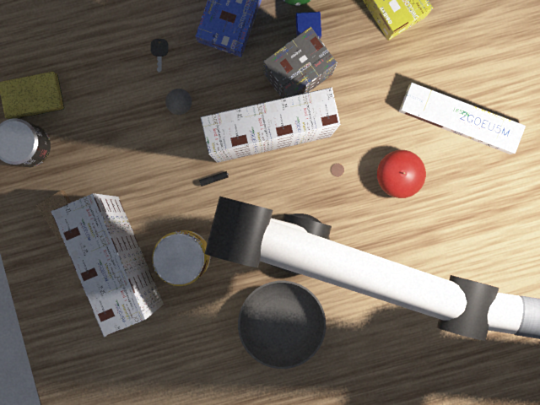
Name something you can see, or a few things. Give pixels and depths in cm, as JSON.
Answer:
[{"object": "can", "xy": [23, 143], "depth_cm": 192.3}, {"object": "key", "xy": [159, 51], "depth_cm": 204.3}]

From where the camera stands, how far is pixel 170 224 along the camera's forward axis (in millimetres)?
2044

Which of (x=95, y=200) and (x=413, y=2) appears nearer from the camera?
(x=95, y=200)

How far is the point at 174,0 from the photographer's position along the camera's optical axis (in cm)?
204.7

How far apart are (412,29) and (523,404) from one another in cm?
59.5

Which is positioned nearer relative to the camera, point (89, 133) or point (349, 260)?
point (349, 260)

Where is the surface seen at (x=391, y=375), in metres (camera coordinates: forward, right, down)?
(2.041, 0.184, 0.264)

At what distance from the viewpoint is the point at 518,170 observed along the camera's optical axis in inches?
80.49

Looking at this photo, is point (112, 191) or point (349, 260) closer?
point (349, 260)

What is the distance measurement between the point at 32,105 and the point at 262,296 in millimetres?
450

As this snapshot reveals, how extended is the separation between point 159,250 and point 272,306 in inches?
9.23

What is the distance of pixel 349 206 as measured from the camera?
6.706 feet

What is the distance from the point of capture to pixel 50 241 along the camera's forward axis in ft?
6.704

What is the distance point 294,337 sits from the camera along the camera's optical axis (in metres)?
2.038

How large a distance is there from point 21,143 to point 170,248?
0.264 metres

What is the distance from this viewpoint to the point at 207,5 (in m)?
1.978

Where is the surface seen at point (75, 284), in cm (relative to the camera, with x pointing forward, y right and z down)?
(204.3, -29.6, 12.5)

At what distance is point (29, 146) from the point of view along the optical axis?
192.3cm
